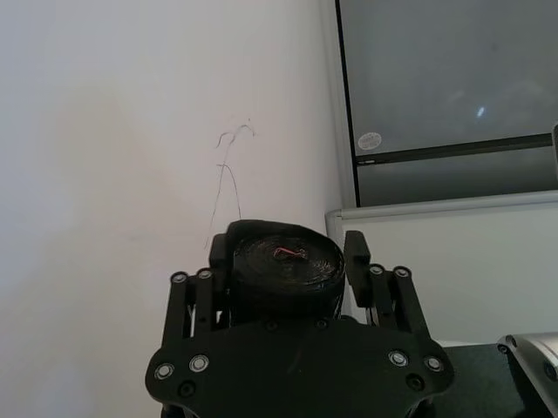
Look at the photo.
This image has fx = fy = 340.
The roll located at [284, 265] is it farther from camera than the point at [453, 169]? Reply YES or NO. NO
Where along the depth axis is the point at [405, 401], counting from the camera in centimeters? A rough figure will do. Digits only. 9
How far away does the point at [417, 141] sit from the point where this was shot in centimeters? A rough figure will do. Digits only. 125
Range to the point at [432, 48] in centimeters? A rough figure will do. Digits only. 114
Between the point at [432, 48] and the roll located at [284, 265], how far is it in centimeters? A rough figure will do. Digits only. 126
